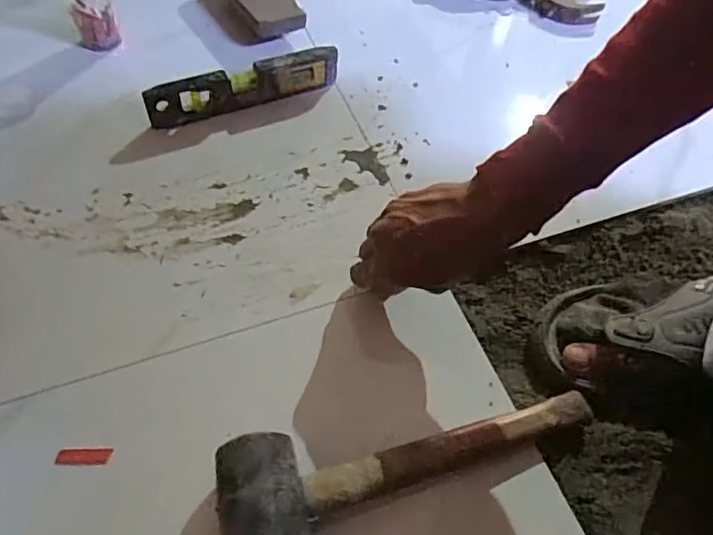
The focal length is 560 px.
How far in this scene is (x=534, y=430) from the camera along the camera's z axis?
1.344ft

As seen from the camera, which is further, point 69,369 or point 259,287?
point 259,287

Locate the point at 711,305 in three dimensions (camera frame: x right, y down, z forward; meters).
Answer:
(0.285, 0.030, 0.454)

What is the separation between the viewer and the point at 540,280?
1.729 ft

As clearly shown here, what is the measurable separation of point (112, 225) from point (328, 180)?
0.669 feet

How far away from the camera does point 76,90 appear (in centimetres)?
60.9

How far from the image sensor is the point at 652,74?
0.33 m

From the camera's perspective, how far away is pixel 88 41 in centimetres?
65.1

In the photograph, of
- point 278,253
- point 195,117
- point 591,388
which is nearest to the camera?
point 591,388

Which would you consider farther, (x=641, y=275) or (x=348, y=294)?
(x=641, y=275)

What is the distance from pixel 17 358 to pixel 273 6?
462 mm

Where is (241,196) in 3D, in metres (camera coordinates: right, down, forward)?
(-0.110, -0.068, 0.539)

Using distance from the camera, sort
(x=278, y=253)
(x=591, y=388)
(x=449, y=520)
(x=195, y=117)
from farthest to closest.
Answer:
(x=195, y=117) > (x=278, y=253) > (x=591, y=388) > (x=449, y=520)

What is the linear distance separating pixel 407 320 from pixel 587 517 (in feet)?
0.64

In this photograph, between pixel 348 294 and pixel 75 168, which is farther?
pixel 75 168

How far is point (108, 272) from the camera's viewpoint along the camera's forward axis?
18.98 inches

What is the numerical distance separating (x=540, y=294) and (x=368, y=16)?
414mm

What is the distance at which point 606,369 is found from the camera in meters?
0.45

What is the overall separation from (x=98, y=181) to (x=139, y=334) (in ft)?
0.58

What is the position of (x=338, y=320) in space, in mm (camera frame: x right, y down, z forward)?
(-15, 44, 471)

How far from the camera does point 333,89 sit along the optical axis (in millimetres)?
628

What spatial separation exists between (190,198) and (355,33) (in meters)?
0.31

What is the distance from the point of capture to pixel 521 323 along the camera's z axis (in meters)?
0.49
